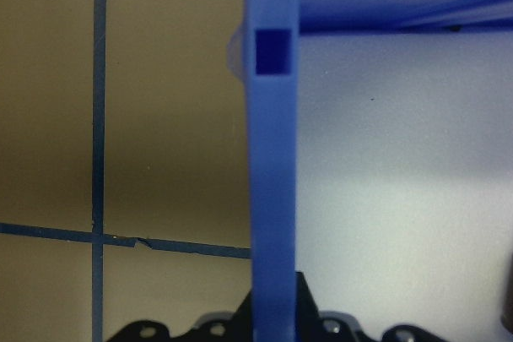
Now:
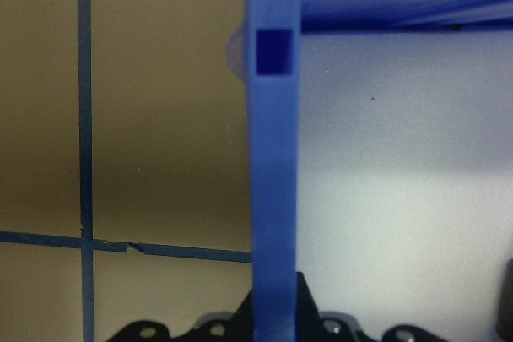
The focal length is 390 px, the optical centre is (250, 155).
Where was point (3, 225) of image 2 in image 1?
[19, 219]
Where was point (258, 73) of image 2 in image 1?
[257, 73]
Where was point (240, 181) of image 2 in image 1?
[244, 181]
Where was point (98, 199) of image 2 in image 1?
[109, 196]
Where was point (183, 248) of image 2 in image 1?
[189, 244]
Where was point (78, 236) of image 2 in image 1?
[90, 230]
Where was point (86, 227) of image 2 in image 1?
[97, 222]
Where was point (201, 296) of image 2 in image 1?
[205, 291]
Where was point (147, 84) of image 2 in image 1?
[157, 87]
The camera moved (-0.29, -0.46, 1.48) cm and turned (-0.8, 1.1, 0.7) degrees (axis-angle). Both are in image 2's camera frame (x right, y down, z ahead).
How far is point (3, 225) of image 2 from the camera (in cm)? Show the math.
In image 1: (19, 219)
Lens distortion: small
Without the rotation = (19, 219) rotated by (0.8, -1.1, -0.7) degrees = (10, 217)
Shift in y = 217 - 225 = -8 px, too small to triangulate
Depth by eye ≈ 33.7 cm
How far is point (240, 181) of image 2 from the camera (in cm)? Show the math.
In image 1: (244, 181)
Lens distortion: small
Without the rotation = (244, 181) rotated by (0.8, -1.1, -0.7) degrees = (237, 176)
Shift in y = 176 - 181 = -5 px, too small to triangulate
Depth by eye ≈ 32.1 cm
